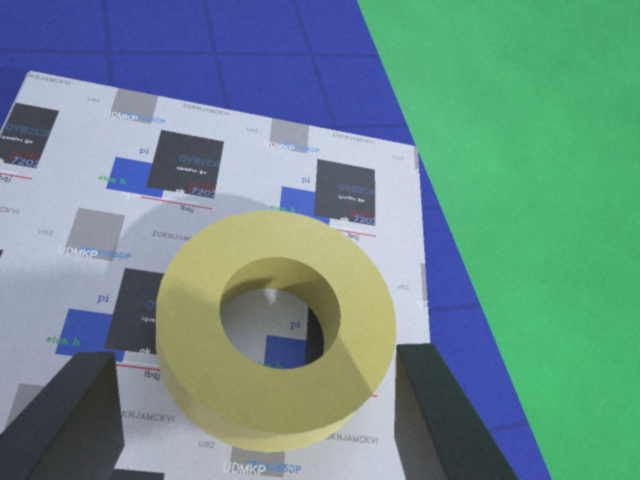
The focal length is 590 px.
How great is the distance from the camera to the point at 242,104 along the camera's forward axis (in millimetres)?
243

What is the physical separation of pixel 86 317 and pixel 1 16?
0.152 metres

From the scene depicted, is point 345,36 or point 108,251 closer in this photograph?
point 108,251

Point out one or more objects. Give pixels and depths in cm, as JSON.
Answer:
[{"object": "book", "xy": [122, 227], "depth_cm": 17.6}]

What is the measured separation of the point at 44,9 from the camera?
0.808 feet

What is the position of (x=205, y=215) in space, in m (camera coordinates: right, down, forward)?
(-0.036, -0.008, 0.185)

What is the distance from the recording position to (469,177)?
251mm

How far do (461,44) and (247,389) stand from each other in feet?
0.752

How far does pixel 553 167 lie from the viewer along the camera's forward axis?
10.51 inches

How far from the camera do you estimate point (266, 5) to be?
0.281 m

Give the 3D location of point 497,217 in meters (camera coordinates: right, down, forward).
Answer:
(0.073, -0.009, 0.243)

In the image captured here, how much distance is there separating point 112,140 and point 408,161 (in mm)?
104

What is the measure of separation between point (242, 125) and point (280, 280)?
66mm

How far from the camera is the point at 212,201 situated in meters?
0.189

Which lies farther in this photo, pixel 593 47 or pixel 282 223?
pixel 593 47

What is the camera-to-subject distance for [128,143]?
0.634 feet

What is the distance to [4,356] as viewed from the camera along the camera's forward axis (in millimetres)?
149

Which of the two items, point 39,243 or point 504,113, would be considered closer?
point 39,243
